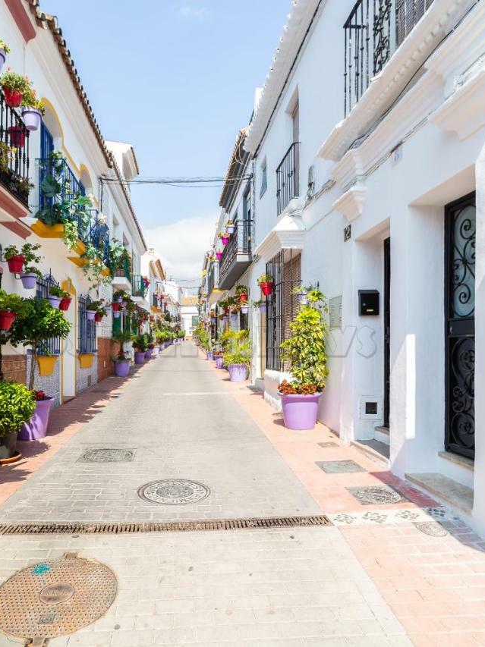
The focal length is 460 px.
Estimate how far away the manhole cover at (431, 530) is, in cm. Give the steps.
Edges: (417, 529), (445, 529)
Actual span ≈ 24.1 cm
Span in the image = 445 − 417 = 28 px
Depth = focal length × actual span / span in the image = 460 × 24.1 / 28 = 395.9 cm
